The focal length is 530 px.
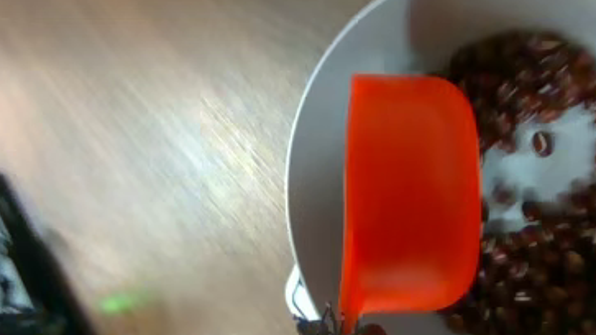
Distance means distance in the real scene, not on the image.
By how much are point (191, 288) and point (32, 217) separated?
0.255 meters

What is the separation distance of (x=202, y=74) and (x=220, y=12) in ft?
0.134

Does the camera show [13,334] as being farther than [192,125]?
No

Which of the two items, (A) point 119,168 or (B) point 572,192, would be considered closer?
(B) point 572,192

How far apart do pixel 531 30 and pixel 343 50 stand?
0.055 meters

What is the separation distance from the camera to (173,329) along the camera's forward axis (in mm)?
379

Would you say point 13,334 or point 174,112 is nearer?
point 13,334

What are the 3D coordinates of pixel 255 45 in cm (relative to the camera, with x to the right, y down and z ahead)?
(-2.3, -7.0, 30.6)

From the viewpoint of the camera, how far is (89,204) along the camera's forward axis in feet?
1.496

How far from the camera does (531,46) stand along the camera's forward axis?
0.490 ft

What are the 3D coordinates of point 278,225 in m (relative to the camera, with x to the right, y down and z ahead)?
(-0.010, 0.032, 0.301)

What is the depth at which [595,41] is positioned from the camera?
13.6 cm

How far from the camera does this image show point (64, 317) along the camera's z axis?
1.581 ft

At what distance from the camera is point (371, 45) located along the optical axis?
154mm

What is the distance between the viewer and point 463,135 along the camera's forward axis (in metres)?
0.102

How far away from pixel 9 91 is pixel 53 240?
0.169 m

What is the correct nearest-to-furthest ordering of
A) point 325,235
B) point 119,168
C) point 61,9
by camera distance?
point 325,235 → point 119,168 → point 61,9

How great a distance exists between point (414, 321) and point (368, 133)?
0.295ft

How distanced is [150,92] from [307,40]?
5.97 inches

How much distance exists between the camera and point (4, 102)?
0.573 metres

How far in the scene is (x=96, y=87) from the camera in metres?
0.437

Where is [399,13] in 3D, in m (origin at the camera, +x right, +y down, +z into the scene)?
(0.029, -0.043, 0.146)

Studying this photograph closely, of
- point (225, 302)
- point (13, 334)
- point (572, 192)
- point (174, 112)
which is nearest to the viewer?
point (572, 192)
